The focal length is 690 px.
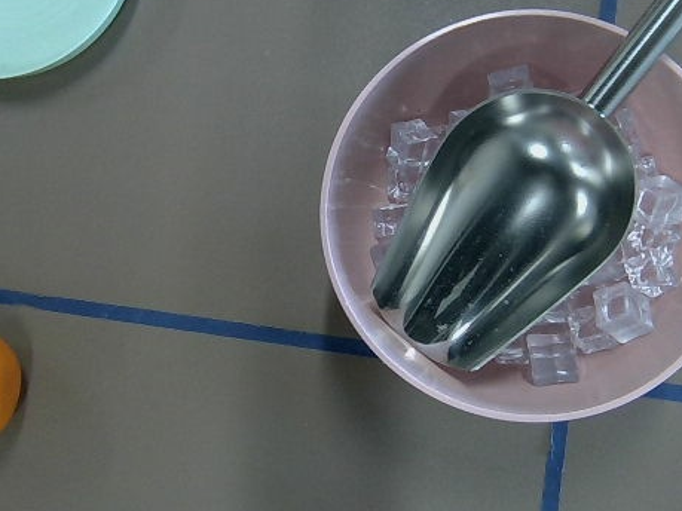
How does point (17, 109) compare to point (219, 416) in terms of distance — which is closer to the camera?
point (219, 416)

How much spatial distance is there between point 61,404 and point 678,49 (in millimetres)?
447

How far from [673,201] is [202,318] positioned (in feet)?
0.93

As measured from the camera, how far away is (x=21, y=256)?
17.96 inches

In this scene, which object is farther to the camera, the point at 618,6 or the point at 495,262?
the point at 618,6

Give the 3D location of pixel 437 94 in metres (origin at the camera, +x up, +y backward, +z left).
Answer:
(0.091, -0.387, -0.055)

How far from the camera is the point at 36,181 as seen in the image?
461 mm

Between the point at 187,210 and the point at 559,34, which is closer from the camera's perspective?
the point at 559,34

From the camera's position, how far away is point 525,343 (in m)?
0.37

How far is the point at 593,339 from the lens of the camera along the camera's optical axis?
36.5cm

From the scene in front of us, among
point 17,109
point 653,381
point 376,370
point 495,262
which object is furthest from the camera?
point 17,109

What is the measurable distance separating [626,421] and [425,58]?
0.24 meters

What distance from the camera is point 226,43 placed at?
45.6cm

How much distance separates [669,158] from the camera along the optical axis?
14.14 inches

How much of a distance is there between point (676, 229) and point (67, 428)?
1.250 feet

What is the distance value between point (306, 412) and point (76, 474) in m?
0.15

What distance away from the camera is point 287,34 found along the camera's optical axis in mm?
451

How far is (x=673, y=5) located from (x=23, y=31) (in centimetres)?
40.1

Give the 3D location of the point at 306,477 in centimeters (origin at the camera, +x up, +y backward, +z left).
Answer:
(-13.6, -42.0, 2.1)

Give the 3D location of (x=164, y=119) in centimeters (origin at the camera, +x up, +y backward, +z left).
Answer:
(8.9, -45.5, 11.6)

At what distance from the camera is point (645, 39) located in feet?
1.04

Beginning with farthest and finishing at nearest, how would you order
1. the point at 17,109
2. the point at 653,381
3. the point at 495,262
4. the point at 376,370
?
the point at 17,109 > the point at 376,370 > the point at 495,262 > the point at 653,381

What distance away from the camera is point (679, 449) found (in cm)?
39.6
